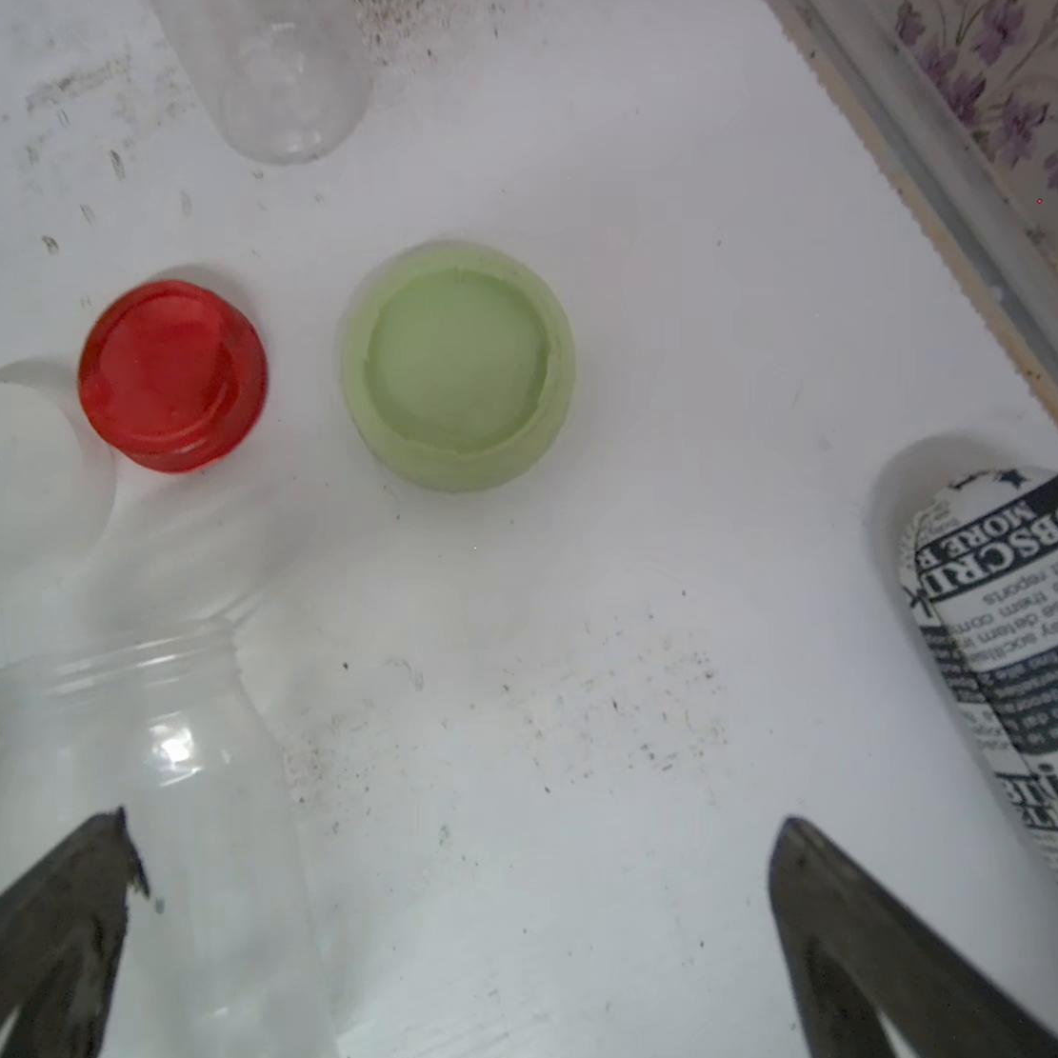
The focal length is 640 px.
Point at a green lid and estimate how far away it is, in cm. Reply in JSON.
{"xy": [460, 360], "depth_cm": 22.5}
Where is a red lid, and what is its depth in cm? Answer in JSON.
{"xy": [174, 360], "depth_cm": 22.1}
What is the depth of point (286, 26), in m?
0.20
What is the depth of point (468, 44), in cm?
26.1
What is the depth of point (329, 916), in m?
0.20
